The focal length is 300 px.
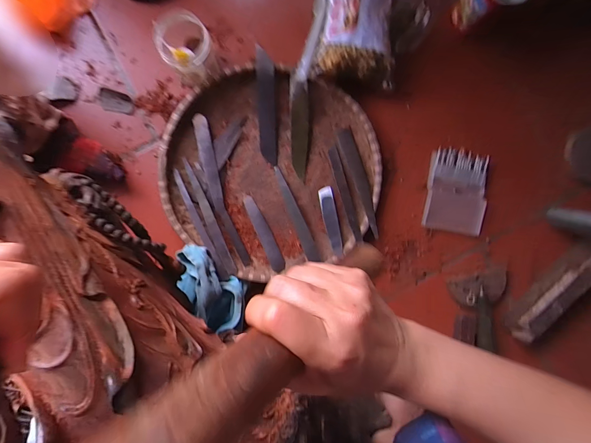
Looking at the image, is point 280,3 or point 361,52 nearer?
point 361,52

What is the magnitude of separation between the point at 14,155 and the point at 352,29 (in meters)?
0.434

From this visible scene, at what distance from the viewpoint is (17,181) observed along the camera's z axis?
227 millimetres

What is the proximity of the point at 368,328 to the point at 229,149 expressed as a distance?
38.6 cm

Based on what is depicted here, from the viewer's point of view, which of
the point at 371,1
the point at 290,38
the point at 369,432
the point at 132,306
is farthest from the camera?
the point at 290,38

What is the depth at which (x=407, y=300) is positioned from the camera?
1.634 ft

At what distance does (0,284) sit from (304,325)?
0.133m

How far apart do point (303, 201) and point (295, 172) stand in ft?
0.161

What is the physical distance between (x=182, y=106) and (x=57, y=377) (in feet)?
1.236

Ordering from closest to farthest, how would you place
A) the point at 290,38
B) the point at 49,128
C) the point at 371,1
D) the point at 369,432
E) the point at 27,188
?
the point at 27,188, the point at 369,432, the point at 49,128, the point at 371,1, the point at 290,38

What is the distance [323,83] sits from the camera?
484 mm

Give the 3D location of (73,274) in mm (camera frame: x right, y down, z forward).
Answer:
(-171, 41, 231)

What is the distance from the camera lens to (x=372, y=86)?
0.485 m

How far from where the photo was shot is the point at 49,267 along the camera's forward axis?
0.735ft

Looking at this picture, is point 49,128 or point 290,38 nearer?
point 49,128

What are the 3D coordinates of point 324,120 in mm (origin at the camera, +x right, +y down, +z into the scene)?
(49, -171, 506)

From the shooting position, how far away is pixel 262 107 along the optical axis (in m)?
0.489

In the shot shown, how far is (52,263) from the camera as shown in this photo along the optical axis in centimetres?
22.6

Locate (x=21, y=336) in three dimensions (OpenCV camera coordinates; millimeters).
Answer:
(-124, 52, 135)

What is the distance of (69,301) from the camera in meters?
0.225

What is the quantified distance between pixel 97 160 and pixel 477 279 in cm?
62.7

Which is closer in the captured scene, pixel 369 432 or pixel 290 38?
pixel 369 432

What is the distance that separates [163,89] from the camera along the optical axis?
1.596 ft
